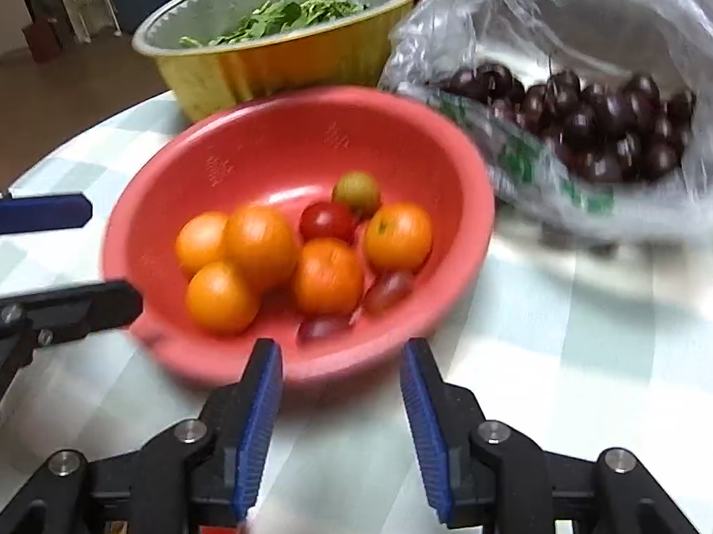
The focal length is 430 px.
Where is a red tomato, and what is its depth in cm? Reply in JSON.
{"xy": [323, 220], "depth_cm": 23.3}
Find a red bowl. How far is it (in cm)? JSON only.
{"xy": [285, 150], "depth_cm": 28.0}
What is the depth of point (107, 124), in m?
0.407
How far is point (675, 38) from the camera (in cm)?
19.3
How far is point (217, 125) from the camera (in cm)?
26.1
